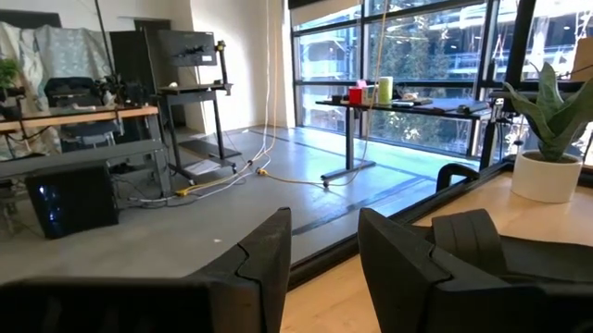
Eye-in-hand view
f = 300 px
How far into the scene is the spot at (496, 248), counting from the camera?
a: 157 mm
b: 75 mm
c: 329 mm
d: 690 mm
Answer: c
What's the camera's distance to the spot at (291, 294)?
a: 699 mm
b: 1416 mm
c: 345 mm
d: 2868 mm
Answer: c
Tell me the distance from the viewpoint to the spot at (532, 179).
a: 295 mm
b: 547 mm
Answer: b
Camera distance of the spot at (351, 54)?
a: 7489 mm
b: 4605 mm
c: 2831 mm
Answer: b
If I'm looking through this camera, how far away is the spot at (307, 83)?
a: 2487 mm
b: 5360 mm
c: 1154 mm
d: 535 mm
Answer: b
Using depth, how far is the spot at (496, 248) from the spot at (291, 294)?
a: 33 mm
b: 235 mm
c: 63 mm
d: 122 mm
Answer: b
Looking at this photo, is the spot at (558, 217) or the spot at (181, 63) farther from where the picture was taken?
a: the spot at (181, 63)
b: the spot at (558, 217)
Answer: a
